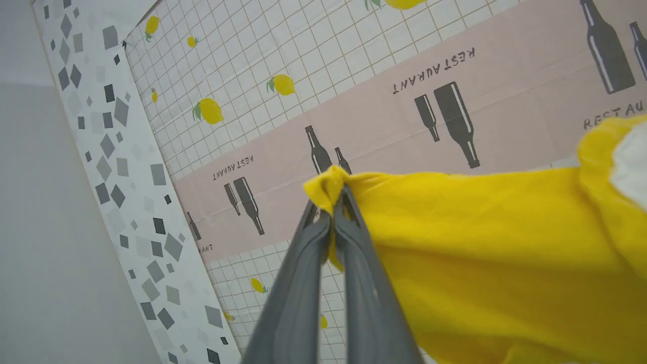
Of the surface at 96,31 and the papered wall at pixel 383,116, which lies nearer to the camera? Answer: the papered wall at pixel 383,116
Give me the depth of the surface at 231,128. Use inches. A rough figure will do. Don't use digits. Answer: twenty-eight inches
From where this photo was taken, how far away is the surface at 107,23 (inches)? A rough figure will do. Don't use digits. Answer: thirty-three inches
Has the surface at 98,134 got more than 60 inches of space between it and the camera? Answer yes or no. Answer: no
